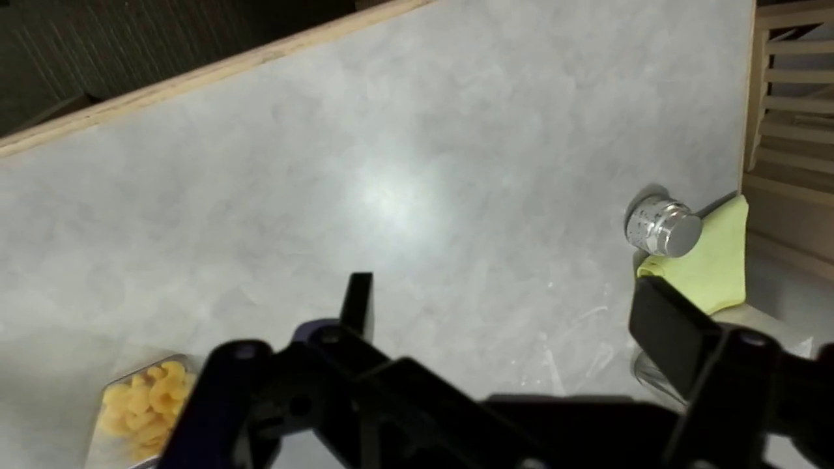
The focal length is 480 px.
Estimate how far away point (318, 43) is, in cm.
42.8
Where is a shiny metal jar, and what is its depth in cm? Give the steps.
Position in the image: (664, 227)
Edges: (650, 253), (676, 200)
Size in pixels = sqrt((676 - 650)**2 + (253 - 200)**2) = 59 px
Physical size ~ 7.9 cm
Depth = focal length * physical size / size in pixels = 480 * 7.9 / 59 = 64.3 cm
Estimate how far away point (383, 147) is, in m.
0.490
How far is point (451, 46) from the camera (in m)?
0.475
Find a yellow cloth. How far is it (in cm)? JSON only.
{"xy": [705, 274], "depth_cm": 77.0}
